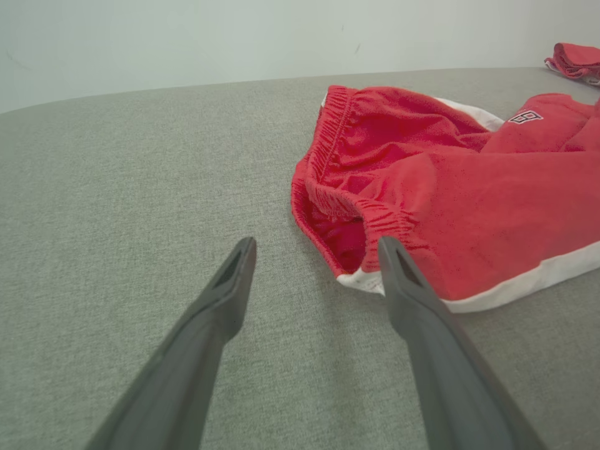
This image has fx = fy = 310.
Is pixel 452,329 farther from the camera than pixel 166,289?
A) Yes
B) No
B)
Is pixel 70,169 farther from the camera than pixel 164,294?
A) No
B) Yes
B)
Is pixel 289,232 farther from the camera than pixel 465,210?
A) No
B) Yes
B)
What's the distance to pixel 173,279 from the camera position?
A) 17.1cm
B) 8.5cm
A)
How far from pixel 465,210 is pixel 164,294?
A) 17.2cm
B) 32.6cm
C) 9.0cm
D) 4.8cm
A)
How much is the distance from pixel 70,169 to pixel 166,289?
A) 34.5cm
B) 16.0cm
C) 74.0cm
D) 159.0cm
B)
